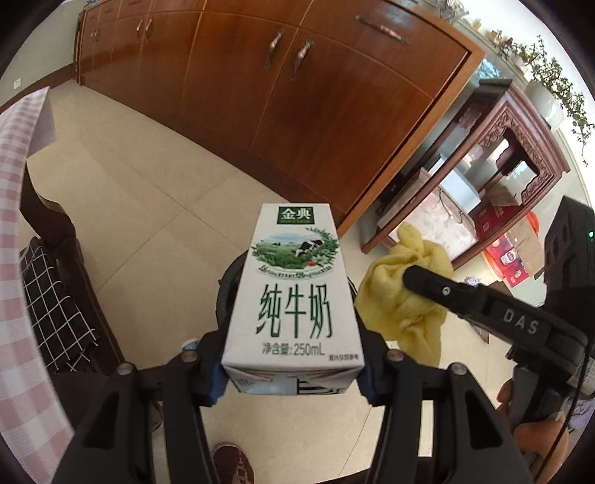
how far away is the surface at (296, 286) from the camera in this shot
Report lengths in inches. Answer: 4.0 in
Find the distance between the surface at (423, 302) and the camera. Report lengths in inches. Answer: 5.3 in
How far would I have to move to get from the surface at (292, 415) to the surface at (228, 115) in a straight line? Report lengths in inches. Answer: 35.3 in
